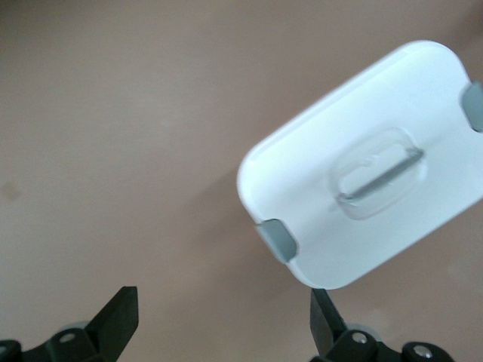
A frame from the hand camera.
Which direction, right or left, is a sideways-moving arm going if it passes over the grey clip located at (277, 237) before the white lid?
=> Right
If the camera image were flipped horizontally, on which side of the grey clip would the white lid appear, right or left?
=> Left
